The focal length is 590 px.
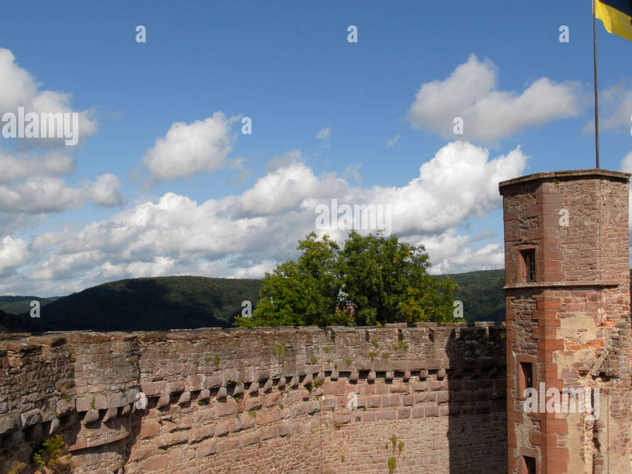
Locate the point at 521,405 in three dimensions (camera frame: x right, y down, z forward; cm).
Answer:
(506, 414, 1406)

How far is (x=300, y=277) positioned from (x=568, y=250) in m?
23.1

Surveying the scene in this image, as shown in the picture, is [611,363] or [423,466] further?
[423,466]

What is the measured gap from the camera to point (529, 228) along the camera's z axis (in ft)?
45.6

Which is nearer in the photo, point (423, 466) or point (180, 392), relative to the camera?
point (180, 392)

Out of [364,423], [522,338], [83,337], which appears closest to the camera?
[83,337]

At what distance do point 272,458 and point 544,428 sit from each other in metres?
7.03

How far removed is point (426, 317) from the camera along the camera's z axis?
33.0 meters

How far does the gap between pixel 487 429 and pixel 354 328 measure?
522 cm

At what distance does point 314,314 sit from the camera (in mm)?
32912

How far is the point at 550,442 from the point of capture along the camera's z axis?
1341cm

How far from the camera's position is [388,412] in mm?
17241

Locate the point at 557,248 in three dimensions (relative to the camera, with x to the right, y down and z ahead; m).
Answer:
(5.70, 0.28, 13.51)

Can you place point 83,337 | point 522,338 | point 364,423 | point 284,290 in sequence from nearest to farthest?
point 83,337 < point 522,338 < point 364,423 < point 284,290

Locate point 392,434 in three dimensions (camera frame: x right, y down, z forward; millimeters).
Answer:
(2294, 5918, 17294)

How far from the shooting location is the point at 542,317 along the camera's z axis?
13.6 meters

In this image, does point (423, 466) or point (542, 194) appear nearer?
point (542, 194)

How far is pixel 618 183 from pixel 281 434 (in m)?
10.7

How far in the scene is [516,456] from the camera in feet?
46.1

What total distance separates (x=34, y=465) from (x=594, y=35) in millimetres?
16444

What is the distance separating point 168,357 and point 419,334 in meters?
7.59

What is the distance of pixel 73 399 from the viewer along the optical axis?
11164 millimetres

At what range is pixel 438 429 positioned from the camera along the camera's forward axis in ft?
57.5
